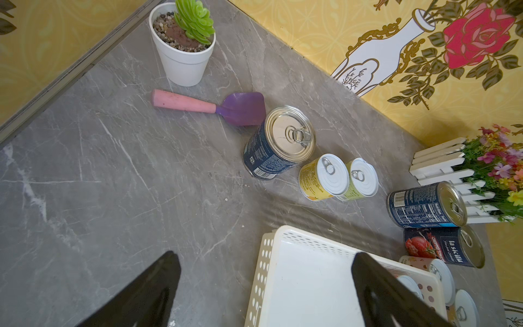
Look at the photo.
Where is the pink handle at [169, 100] left-right relative to the gripper fingers, and how far? 14.9cm to the left
Which is closest to the gripper fingers — the blue can at [429, 206] or the potted succulent at [180, 22]? The potted succulent
Compute the lateral displacement of the pink-handled purple scoop at [242, 108] from the center of the fingertips. 4.0cm to the left
Where is the pink handle at [169, 100] vertically relative to where my hand is pointing, in the wrist camera image? 3.4cm up
